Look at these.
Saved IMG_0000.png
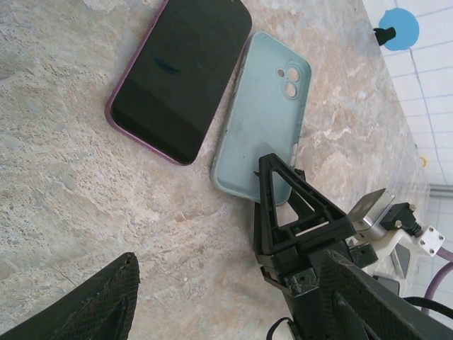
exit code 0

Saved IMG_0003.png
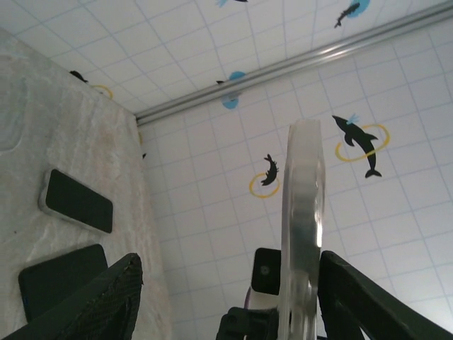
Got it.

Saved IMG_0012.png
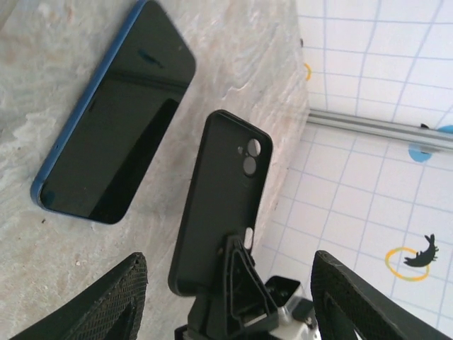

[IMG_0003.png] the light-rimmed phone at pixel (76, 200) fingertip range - 43 cm
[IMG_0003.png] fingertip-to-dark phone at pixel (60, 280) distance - 39 cm
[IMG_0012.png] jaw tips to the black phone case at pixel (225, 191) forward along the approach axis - 13 cm
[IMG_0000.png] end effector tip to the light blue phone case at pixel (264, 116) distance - 19 cm
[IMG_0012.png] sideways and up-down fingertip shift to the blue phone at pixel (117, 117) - 7 cm to the left, then 2 cm up
